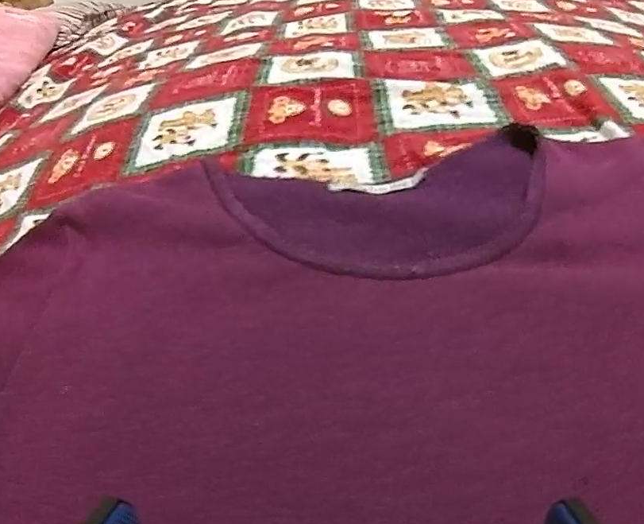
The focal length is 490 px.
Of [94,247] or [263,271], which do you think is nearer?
[263,271]

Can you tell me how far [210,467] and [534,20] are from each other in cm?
59.8

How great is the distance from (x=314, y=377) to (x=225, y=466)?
0.144ft

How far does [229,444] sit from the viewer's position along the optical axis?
14.8cm

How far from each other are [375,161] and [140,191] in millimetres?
142

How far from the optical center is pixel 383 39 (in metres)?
0.482

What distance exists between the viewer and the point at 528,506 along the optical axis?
0.118 m

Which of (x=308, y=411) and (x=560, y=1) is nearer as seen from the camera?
(x=308, y=411)

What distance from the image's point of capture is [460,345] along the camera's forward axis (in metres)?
0.167

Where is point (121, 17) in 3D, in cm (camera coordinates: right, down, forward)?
(-48.7, -62.7, 102.3)

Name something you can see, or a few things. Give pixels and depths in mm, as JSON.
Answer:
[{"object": "purple sweater", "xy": [352, 393], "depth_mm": 157}]

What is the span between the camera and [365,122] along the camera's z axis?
338 millimetres

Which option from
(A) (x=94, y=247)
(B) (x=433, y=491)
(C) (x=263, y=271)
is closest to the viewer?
(B) (x=433, y=491)

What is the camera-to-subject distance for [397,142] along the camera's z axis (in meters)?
0.312

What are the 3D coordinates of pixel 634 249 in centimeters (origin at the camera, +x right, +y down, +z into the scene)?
(14.4, -1.3, 19.2)

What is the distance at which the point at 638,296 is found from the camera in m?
0.170

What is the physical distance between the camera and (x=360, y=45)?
0.472m

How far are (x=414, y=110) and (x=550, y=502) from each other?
0.944 ft
